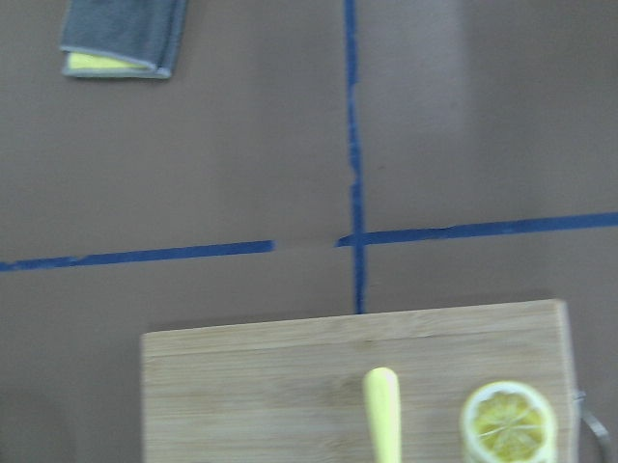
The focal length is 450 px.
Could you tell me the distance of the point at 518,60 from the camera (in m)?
0.350

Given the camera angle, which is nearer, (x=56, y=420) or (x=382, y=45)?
(x=382, y=45)

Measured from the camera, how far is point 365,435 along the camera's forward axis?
1.081ft

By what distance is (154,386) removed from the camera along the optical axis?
14.58 inches

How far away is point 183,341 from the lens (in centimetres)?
36.9

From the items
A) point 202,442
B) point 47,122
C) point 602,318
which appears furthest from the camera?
point 47,122

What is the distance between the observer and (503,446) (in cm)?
30.5

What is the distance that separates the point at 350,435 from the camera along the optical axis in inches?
13.07

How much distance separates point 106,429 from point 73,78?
13.17 inches

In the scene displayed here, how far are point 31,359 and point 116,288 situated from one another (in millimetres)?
112

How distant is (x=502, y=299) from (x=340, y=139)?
18.0cm

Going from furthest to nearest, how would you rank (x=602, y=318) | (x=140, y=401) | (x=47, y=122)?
(x=47, y=122)
(x=140, y=401)
(x=602, y=318)

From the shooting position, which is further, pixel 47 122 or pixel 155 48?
pixel 47 122

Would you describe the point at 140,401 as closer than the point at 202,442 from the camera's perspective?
No

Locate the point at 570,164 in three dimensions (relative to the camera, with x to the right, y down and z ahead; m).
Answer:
(0.195, -0.049, 0.335)

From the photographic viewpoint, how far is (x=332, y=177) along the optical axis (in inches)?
14.69

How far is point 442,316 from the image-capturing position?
330mm

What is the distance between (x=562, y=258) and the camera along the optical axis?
1.083 ft

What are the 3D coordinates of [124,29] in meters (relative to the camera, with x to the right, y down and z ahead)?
(-0.173, -0.187, 0.414)

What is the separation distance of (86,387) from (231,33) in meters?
0.348

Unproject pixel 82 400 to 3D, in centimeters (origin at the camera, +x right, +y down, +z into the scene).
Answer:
(-20.7, 15.5, 40.5)

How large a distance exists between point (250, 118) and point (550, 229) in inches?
10.22

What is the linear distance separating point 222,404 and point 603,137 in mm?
357
